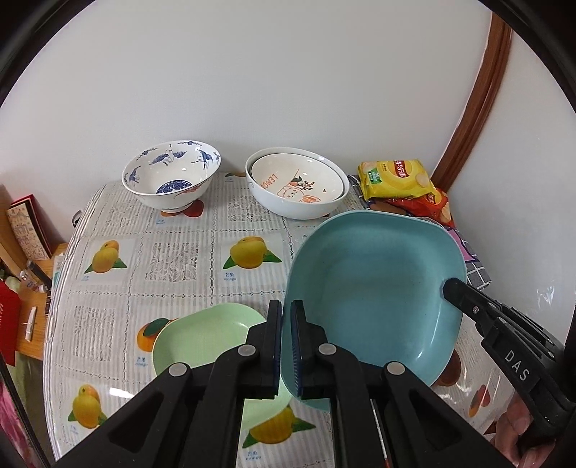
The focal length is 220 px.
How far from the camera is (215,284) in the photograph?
29.3cm

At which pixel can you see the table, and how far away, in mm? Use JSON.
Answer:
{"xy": [180, 252], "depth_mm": 314}

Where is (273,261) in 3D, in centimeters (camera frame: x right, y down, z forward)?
(-1.7, 1.6, 33.3)

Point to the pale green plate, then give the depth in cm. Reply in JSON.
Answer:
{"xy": [201, 335], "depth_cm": 23.7}

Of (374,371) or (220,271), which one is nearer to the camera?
(374,371)

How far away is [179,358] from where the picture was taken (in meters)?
0.215

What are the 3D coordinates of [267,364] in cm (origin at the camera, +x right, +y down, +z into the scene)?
(-0.6, 4.1, 7.3)

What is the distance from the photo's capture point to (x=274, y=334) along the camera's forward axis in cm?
8.8

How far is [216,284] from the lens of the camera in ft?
0.962

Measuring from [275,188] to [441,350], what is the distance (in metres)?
0.391

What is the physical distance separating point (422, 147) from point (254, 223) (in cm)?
54.1

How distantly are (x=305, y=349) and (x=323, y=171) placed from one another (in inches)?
16.70

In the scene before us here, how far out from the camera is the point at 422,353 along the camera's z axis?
0.144 m

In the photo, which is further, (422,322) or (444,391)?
(444,391)

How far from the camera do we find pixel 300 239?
0.366 metres

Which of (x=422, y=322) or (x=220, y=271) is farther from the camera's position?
(x=220, y=271)

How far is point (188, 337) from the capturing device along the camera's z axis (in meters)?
0.231

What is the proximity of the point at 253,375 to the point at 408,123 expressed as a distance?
0.628 meters

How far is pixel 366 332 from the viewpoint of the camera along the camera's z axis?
151 mm
